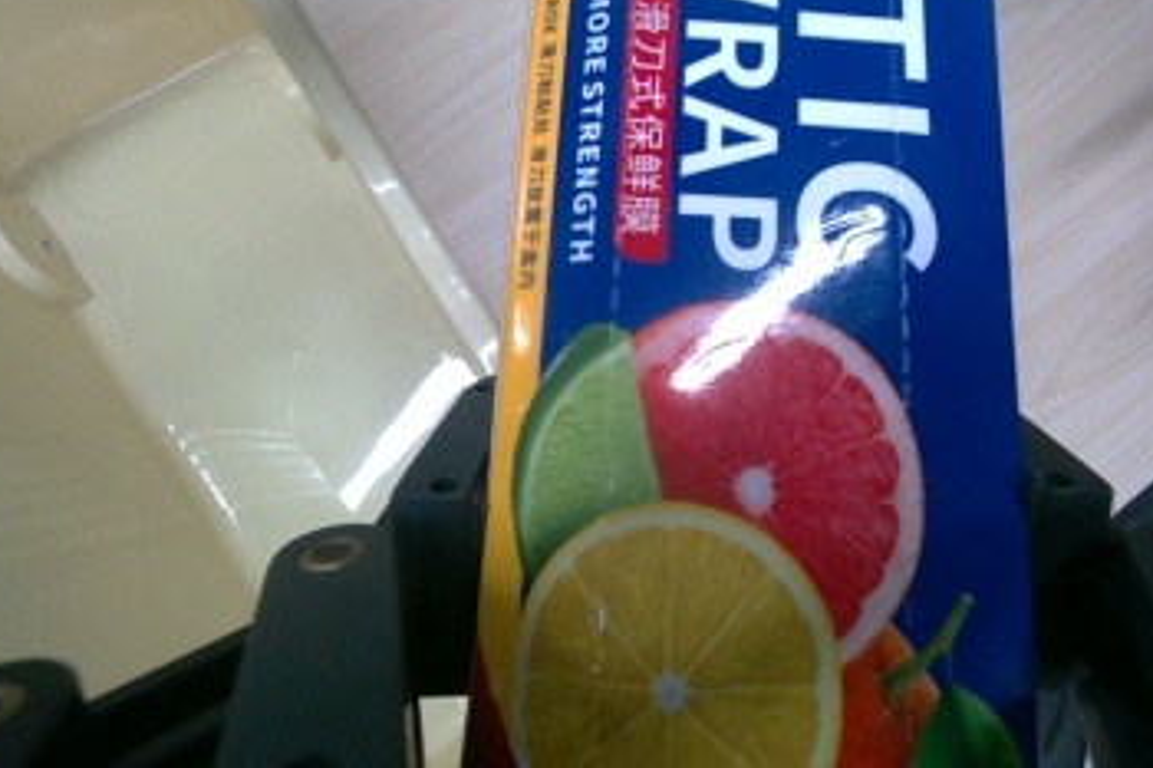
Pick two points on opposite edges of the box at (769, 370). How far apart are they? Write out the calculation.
Actual size ~ 5.5 cm
Edges: (502, 370), (1012, 370)
Size in pixels = 1012 - 502 = 510 px
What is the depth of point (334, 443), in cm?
32.8
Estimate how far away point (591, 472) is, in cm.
7.3
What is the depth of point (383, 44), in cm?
34.7
